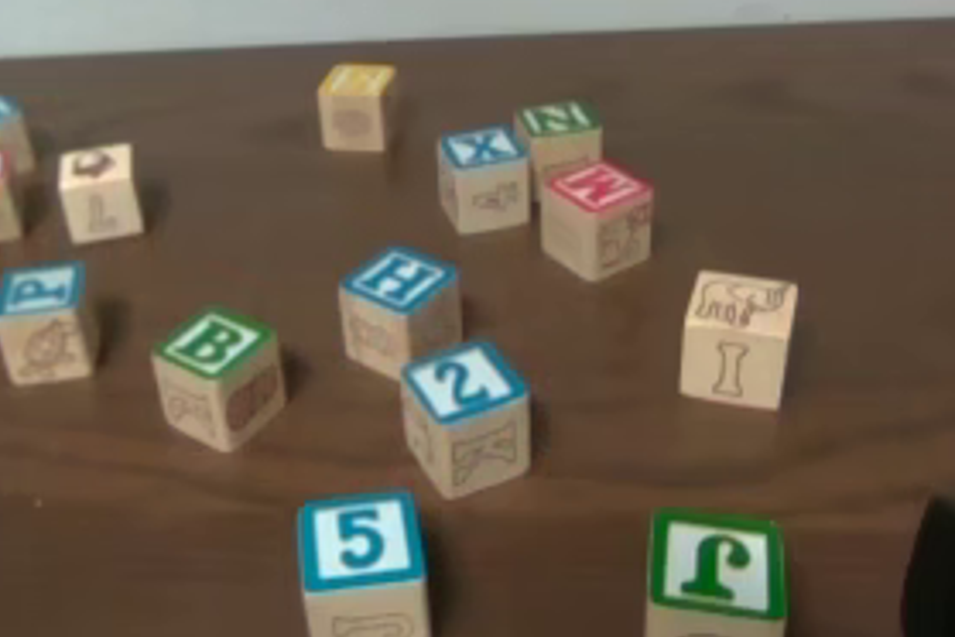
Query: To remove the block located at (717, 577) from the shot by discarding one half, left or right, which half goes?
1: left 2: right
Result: 2
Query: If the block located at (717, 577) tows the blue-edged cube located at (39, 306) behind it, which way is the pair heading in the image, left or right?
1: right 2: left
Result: 1
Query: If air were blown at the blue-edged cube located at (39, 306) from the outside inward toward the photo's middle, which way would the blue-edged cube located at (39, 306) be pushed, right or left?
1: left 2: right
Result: 2
